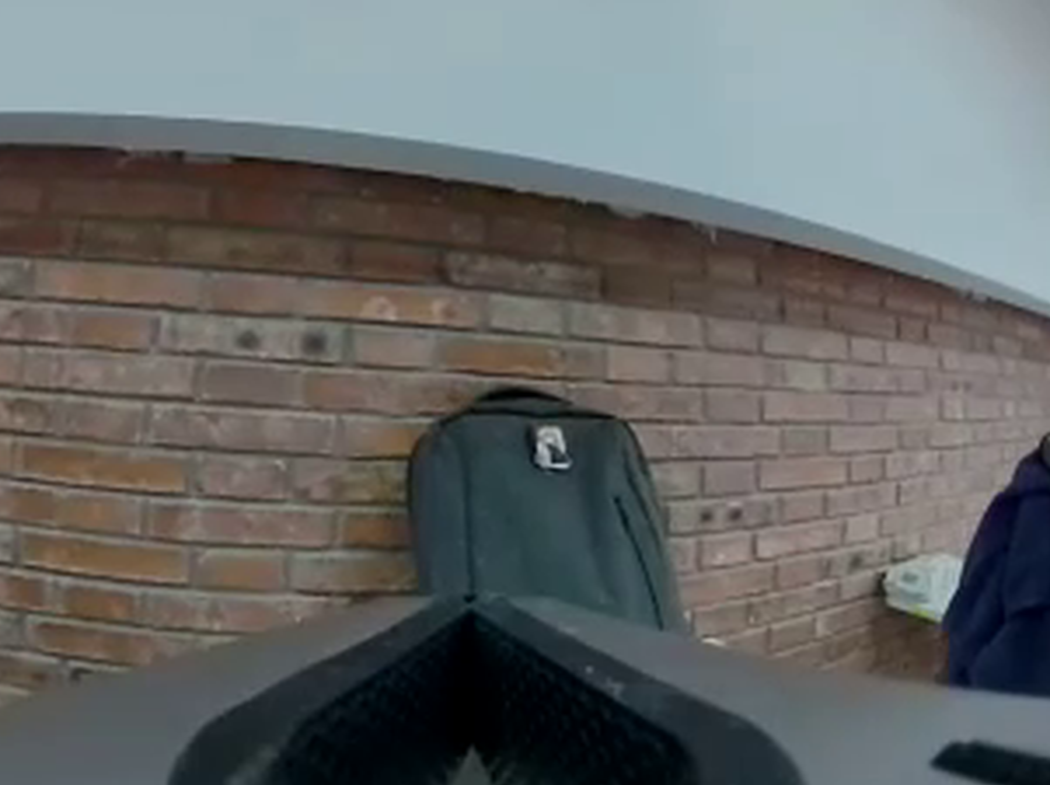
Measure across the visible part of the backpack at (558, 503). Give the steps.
True size ≈ 27.9 cm
Edge pixels: (411, 479), (662, 520)
Size in the image = sqrt((662 - 411)^2 + (520 - 479)^2) = 254 px
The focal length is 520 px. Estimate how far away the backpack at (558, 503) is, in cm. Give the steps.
Depth = focal length * true size / size in the image = 520 * 27.9 / 254 = 57.1 cm
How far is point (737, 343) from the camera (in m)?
0.792
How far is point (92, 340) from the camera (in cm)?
58.8
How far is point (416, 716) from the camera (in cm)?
8.7
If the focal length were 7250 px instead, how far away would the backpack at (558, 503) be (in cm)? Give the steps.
Depth = focal length * true size / size in the image = 7250 * 27.9 / 254 = 796.4 cm
